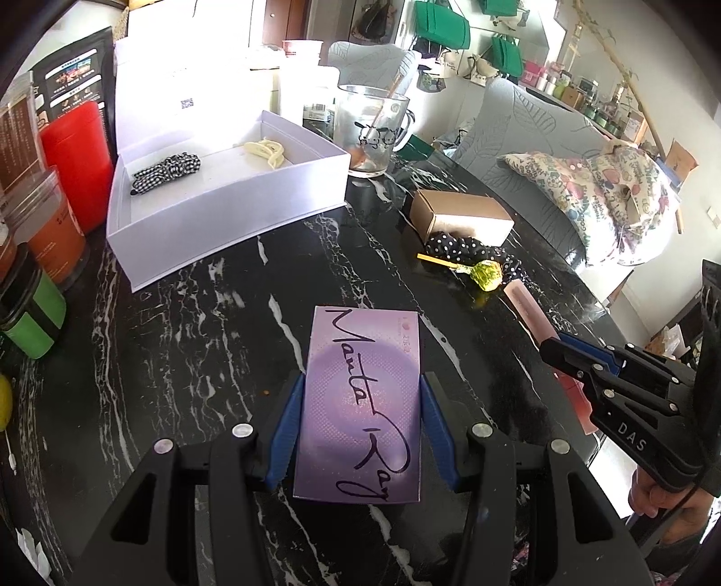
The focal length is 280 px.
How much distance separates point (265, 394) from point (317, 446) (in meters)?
0.07

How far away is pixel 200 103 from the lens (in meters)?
0.26

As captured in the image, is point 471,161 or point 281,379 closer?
point 281,379

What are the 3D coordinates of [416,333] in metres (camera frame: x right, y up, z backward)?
(0.027, -0.013, -0.127)

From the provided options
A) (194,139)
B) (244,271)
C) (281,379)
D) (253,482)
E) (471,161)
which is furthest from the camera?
(471,161)

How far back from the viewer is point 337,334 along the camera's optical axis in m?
0.12

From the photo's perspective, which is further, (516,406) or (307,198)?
(307,198)

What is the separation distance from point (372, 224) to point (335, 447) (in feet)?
0.69

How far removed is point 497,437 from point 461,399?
0.10 metres

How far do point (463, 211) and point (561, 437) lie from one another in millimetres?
214

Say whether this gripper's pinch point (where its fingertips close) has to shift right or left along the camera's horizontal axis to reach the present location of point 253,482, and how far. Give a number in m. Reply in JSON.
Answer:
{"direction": "left", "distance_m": 0.030}

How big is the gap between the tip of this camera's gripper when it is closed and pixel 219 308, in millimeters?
115

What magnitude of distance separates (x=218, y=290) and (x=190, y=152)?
26.2cm

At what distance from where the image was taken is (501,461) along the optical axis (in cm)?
6.1

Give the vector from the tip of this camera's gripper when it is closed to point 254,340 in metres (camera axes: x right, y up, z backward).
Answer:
(-0.068, 0.012, -0.040)

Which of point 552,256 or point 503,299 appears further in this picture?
point 552,256

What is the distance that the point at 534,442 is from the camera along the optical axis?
0.494 feet

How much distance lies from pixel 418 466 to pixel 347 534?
0.214ft

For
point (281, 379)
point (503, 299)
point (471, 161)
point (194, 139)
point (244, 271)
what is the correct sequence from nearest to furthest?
point (281, 379), point (244, 271), point (503, 299), point (194, 139), point (471, 161)

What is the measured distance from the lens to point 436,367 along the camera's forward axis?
0.18m

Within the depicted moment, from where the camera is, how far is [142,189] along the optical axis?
0.784ft

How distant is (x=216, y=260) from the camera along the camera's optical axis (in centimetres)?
20.5

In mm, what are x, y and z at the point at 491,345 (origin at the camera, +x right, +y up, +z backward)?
(103, -31, -197)

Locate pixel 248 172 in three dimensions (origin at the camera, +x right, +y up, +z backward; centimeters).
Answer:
(-13.3, 16.1, -28.9)

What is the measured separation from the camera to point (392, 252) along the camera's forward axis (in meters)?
0.24

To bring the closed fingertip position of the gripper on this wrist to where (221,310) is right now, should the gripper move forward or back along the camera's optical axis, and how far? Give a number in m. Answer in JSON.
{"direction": "forward", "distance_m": 0.048}

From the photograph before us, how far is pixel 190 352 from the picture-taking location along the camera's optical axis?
0.16m
